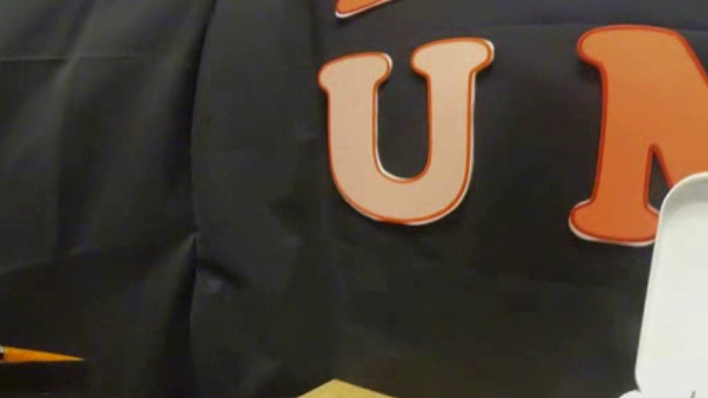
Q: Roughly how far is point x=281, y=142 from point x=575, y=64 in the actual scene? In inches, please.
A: about 19.8 in
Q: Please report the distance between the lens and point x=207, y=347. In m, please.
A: about 0.767 m
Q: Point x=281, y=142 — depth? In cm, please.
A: about 78.9 cm
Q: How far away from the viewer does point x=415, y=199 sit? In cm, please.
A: about 66.2 cm
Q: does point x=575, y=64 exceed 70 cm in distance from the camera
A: no
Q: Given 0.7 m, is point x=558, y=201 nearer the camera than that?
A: yes
